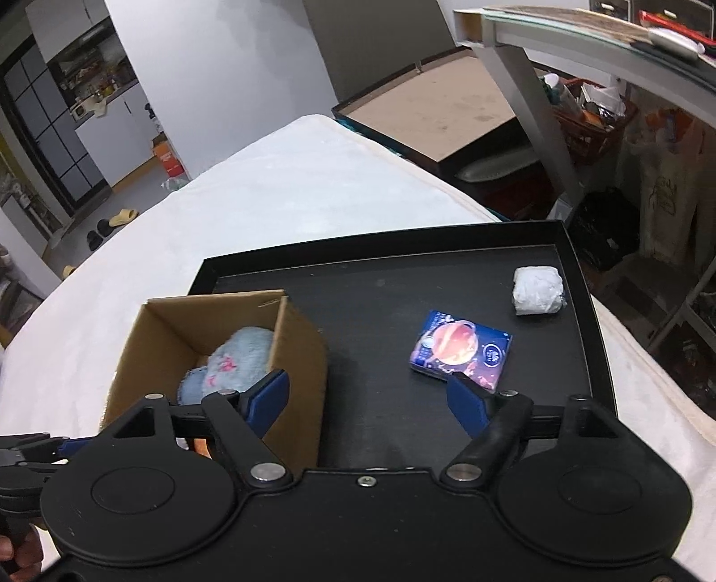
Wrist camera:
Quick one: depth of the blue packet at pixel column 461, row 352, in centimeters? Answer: 25.2 centimeters
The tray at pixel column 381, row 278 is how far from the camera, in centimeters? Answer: 33.9 centimeters
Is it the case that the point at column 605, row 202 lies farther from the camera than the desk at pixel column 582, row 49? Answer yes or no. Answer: yes
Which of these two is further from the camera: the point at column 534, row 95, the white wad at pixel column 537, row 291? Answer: the point at column 534, row 95
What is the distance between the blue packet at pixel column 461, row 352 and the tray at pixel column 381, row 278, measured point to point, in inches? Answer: 4.8 inches
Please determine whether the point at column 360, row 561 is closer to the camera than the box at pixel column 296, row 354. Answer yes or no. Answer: yes
